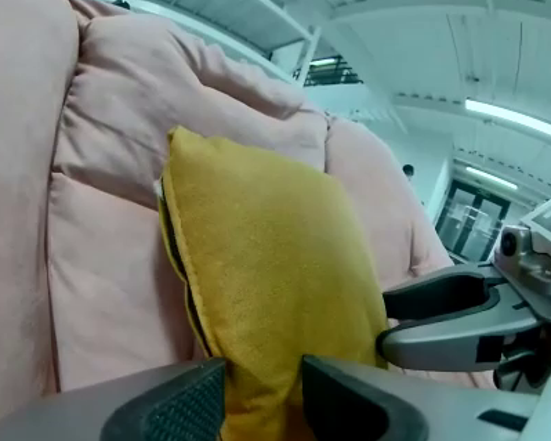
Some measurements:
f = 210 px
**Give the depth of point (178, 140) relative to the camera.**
Around 13.5 centimeters.

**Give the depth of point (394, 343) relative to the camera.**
Around 10.4 centimeters.

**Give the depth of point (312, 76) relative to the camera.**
Around 426.5 centimeters.

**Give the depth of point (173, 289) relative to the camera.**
Around 15.4 centimeters.

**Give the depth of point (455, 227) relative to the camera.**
Around 495.1 centimeters.

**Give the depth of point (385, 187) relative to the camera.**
Around 33.6 centimeters.

